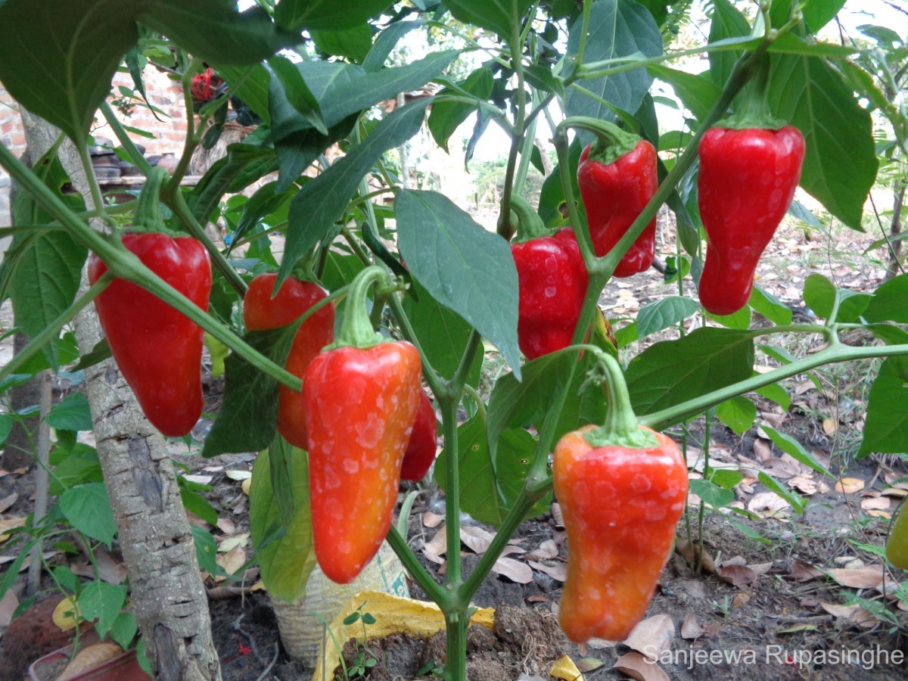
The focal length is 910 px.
What is the real-world size of the drooping pepper at (x=357, y=436) at its longest?
Answer:
Roughly 0.090 m
Tell me the actual length of the green calyx at (x=618, y=413).
Answer:
Roughly 0.028 m
Do you know how wide the green calyx at (x=618, y=413) is?
Answer:
Roughly 0.016 m
Looking at the picture, what's the actual width of the drooping pepper at (x=357, y=436)?
Answer:
Roughly 0.029 m
I'm about to grab the small green leaf at (x=90, y=511). How wide is it?
Answer:
Roughly 0.023 m
